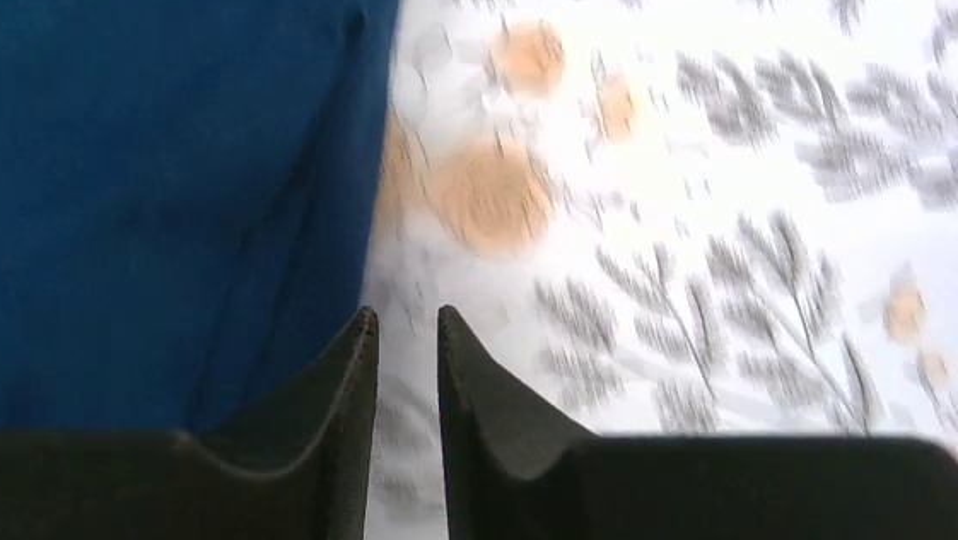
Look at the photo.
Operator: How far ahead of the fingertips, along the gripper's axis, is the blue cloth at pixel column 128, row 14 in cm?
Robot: 5.6 cm
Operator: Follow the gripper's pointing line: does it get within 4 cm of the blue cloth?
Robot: No
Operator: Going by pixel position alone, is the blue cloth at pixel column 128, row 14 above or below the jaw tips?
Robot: Above
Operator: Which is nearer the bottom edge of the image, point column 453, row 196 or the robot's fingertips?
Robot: The robot's fingertips
